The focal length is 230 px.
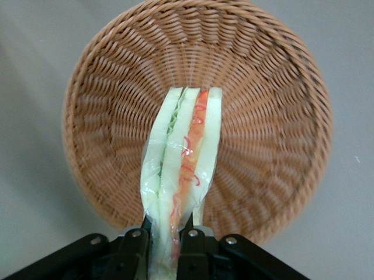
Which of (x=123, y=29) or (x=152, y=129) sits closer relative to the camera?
(x=152, y=129)

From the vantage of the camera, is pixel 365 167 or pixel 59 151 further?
pixel 59 151

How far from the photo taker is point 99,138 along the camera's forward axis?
11.48 inches

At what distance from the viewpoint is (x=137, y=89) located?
0.932 feet

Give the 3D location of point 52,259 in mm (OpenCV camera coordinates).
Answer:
(-58, 50, 96)

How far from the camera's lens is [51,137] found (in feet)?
1.062

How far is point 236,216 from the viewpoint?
28.7 cm

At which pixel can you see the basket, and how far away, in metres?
[269,116], 0.271 metres

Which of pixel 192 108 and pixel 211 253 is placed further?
pixel 192 108

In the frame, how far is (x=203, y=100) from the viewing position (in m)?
0.178

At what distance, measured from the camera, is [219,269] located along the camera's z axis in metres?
0.106

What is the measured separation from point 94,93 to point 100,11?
0.345ft

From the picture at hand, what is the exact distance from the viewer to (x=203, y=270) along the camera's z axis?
0.084 metres

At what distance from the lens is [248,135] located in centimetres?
27.8

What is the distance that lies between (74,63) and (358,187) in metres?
0.405

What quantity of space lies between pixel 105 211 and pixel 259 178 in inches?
7.77

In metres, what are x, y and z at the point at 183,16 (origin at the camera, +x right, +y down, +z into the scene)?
(-0.005, -0.129, 0.230)

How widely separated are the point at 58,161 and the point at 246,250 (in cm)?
31.6
